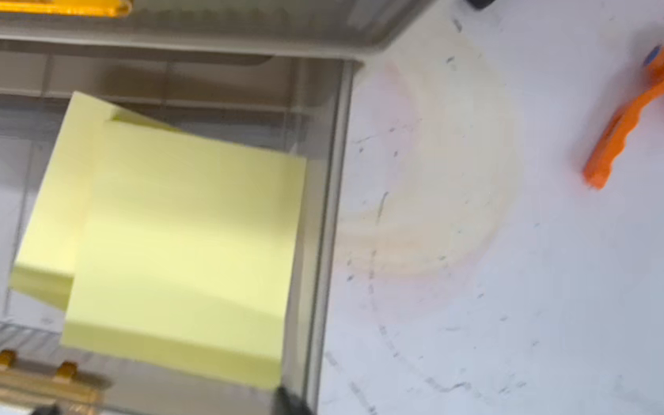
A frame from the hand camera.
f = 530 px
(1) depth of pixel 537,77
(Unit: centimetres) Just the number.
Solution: 36.7
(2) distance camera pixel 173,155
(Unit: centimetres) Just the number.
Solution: 18.9
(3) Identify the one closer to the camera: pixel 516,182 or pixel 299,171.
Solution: pixel 299,171
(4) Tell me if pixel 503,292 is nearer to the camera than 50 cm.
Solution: Yes
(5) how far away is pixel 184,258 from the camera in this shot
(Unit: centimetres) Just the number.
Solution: 18.8
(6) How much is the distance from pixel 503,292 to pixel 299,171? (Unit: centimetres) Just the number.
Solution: 18.8
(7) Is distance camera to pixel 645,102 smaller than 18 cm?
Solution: No
